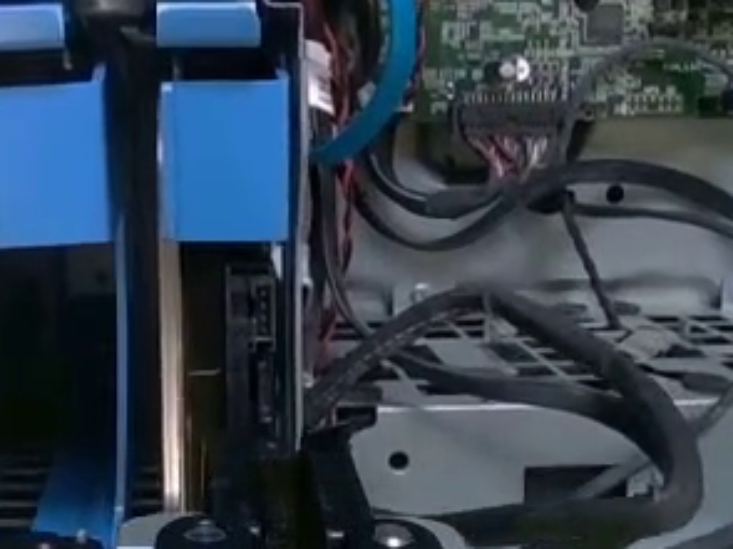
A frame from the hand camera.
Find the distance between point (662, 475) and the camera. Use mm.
About 243 mm

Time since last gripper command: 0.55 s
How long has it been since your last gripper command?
0.55 s

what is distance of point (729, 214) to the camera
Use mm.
About 335 mm

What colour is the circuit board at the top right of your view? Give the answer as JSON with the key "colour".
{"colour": "green"}

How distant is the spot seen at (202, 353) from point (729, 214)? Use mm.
About 220 mm

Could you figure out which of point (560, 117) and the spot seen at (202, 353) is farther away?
Point (560, 117)

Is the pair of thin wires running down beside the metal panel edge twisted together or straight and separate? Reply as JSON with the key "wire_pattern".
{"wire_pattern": "twisted together"}

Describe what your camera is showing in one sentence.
The inside of an electronic device, with blue parts on the left, a circuit board at the top right, and black cables looping across a grey metal chassis.

